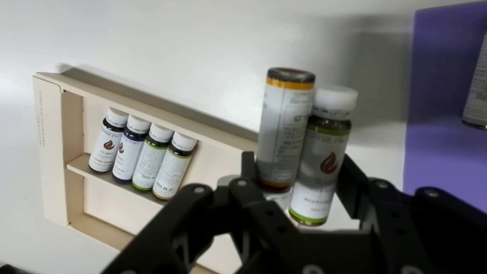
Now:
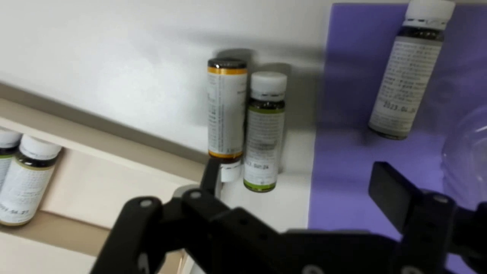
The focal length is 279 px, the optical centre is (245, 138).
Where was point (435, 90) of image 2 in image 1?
out of view
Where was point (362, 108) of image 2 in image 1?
[454, 102]
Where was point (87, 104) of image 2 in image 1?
[213, 110]
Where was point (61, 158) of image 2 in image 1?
[196, 150]
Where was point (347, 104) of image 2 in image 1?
[437, 99]
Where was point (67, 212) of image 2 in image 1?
hidden
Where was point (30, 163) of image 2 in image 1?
[177, 153]
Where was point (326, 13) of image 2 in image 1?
[408, 19]
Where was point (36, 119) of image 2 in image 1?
[182, 122]
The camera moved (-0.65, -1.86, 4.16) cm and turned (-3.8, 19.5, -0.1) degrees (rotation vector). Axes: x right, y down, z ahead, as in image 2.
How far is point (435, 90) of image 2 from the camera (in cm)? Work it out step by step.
Same point in image 1: out of view, so can't triangulate
Estimated depth ≈ 18.6 cm
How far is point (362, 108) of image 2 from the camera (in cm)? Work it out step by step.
Same point in image 1: (454, 102)
Lens distortion: small
Corrected for the turn = (454, 102) rotated by (3.8, -19.5, 0.1) degrees = (333, 91)
Shift in x = 333 - 362 = -29 px
Pixels from centre = 333 - 245 = 88 px
Depth = (focal length × move right - pixels from centre × move ahead) / shift = (279 × (-0.65) - 88 × 4.16) / (-29) = (-181.35 - 366.08) / (-29) = -547.43 / (-29) = 18.9 cm
